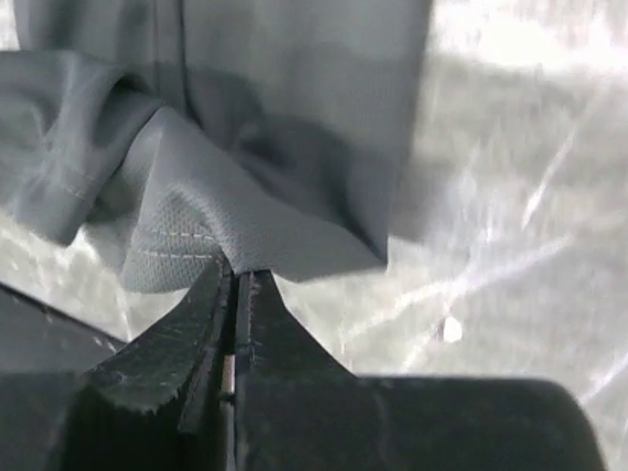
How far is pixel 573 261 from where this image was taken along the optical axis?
0.196 metres

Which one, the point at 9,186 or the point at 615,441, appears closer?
the point at 9,186

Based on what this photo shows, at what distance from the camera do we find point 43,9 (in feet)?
0.837

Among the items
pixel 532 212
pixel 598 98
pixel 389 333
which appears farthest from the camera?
pixel 389 333

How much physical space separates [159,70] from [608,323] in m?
0.189

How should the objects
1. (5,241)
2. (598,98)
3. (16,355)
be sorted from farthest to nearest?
1. (16,355)
2. (5,241)
3. (598,98)

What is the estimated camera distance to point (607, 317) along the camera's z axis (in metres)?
0.198

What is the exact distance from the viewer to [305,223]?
0.163 m

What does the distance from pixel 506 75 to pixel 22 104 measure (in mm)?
152

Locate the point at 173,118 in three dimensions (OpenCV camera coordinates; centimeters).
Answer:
(-4.1, -3.4, 17.0)

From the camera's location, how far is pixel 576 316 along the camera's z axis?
0.202 meters

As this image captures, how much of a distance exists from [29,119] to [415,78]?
126mm

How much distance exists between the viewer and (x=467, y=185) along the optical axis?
0.204 m

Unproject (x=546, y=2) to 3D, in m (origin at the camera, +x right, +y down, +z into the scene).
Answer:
(0.067, -0.068, 0.174)

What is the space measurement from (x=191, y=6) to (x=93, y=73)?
7.0 cm

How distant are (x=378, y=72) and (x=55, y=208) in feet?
0.376

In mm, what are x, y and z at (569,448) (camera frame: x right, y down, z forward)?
(13, 11, 33)

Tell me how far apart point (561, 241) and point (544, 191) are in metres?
0.017

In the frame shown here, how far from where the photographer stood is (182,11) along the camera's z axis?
234mm

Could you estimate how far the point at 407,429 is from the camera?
3.3 centimetres

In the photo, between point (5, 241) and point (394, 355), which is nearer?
point (394, 355)

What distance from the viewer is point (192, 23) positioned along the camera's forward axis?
9.20 inches
